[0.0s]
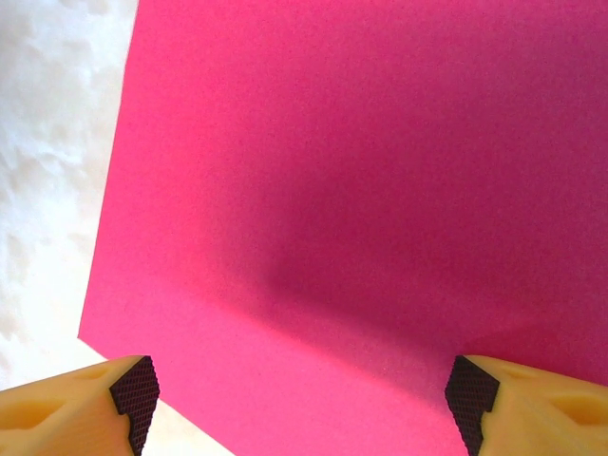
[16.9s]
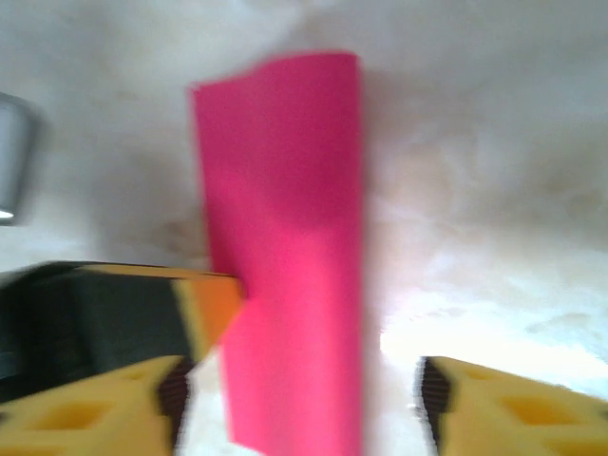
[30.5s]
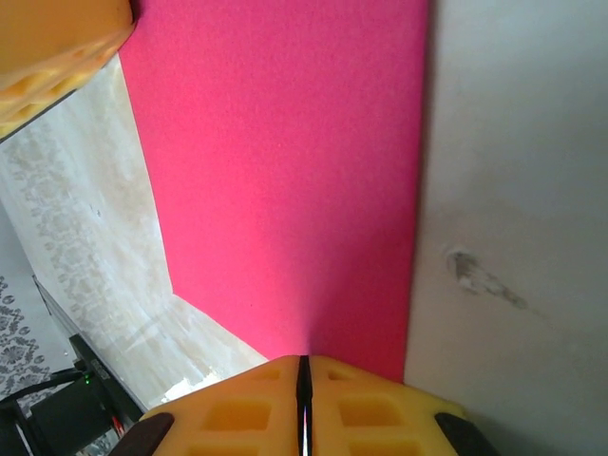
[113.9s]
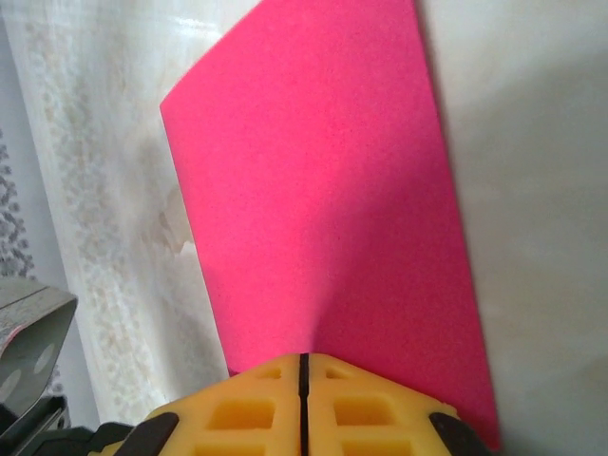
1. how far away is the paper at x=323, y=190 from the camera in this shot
Approx. 84 mm.
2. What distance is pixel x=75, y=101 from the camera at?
Approx. 273 mm.
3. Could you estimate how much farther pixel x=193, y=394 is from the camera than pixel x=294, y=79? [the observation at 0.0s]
Approx. 31 mm.
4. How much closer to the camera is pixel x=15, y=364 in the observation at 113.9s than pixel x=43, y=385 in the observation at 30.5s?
265 mm.
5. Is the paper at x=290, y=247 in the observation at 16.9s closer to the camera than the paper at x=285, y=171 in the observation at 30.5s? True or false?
False.
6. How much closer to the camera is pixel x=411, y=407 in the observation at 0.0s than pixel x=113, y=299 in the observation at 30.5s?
136 mm.
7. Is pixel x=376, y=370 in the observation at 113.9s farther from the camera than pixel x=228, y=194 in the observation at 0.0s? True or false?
False.
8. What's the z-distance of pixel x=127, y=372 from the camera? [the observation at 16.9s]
Approx. 80 mm.
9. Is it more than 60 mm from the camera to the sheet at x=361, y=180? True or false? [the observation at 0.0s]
True.
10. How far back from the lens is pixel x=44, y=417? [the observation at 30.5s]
Approx. 341 mm.
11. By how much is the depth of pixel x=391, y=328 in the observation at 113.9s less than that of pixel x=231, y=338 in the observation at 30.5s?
50 mm.
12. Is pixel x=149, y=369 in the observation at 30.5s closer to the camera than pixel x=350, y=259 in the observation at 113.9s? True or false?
False.
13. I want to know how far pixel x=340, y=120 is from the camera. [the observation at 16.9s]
Approx. 138 mm.
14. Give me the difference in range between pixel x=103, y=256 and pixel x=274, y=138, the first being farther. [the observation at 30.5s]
Approx. 138 mm.
